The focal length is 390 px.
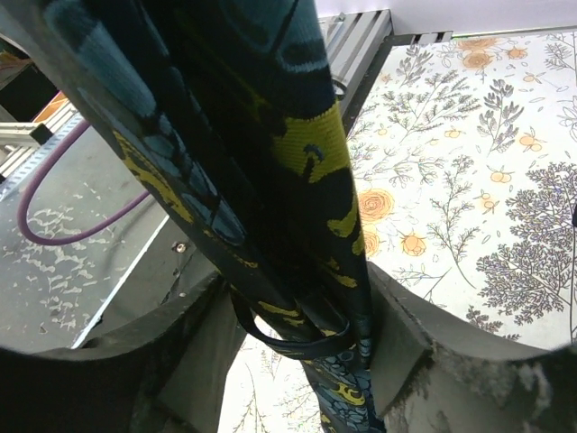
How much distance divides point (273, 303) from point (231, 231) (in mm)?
29

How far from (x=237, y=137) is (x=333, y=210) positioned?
0.025 metres

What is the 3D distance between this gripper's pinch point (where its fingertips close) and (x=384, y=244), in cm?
17.6

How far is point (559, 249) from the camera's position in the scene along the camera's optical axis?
0.845 ft

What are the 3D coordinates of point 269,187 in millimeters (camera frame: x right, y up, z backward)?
(-4, 6, -84)

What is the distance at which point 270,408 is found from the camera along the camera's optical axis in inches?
10.12

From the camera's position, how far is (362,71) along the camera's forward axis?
18.85 inches

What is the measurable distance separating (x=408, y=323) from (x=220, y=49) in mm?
66

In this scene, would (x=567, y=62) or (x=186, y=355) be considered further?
(x=567, y=62)

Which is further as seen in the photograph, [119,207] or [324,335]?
[119,207]

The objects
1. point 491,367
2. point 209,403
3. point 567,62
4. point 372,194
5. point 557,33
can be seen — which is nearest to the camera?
point 491,367

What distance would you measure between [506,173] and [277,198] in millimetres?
291

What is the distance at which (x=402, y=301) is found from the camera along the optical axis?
98mm

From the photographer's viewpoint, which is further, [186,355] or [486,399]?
[186,355]

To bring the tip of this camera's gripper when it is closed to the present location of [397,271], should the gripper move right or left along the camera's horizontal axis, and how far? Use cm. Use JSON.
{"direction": "right", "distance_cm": 7.8}

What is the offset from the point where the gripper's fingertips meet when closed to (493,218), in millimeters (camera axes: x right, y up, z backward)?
(152, 18, -140)

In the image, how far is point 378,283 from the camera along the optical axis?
0.375 feet

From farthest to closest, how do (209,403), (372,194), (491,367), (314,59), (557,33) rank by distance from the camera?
1. (557,33)
2. (372,194)
3. (209,403)
4. (314,59)
5. (491,367)

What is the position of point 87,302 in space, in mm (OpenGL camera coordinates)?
(-194, -83, -378)

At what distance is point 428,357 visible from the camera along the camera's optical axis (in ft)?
0.214

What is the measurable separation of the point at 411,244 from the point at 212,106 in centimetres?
25.5

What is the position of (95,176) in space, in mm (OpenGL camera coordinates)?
(-263, 55, -537)

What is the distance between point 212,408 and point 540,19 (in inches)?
22.23

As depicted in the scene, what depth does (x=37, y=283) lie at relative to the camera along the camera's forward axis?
0.426m

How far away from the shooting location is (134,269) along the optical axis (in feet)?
1.262

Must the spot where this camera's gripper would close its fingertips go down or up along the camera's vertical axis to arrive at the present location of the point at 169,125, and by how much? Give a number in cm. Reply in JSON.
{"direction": "up", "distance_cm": 3.5}

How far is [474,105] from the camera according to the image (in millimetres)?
374
